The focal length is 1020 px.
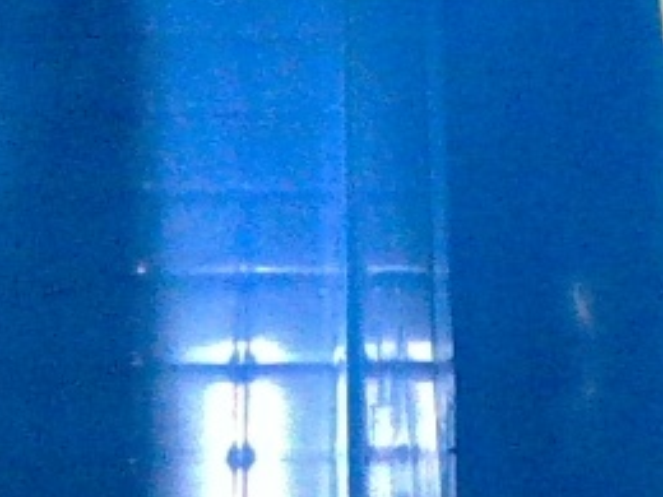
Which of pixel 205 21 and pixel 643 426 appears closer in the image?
pixel 643 426

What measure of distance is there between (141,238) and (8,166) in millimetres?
35

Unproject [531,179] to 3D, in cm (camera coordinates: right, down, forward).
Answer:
(1.4, -0.5, 7.1)

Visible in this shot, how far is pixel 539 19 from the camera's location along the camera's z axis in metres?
0.074

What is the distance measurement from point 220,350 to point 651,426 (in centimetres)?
16.8

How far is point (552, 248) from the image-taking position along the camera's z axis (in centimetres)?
6.9

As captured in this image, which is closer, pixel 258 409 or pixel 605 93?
pixel 605 93

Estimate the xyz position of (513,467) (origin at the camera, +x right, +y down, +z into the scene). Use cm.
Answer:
(1.2, 1.4, 6.5)

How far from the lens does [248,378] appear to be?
0.730 feet

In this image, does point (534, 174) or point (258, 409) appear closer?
point (534, 174)

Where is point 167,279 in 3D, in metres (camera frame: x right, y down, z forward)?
(-0.036, 0.007, 0.233)

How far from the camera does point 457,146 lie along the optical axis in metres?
0.072

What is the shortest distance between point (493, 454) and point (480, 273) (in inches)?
0.48

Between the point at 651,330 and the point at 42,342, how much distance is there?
0.599ft

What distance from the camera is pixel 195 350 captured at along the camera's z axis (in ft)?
0.746

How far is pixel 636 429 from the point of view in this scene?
0.065 m

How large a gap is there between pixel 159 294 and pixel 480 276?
0.171 meters

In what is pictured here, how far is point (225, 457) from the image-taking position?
0.215 m

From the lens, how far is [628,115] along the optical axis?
2.82 inches

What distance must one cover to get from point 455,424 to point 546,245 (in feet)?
0.045

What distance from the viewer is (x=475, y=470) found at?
0.065 m
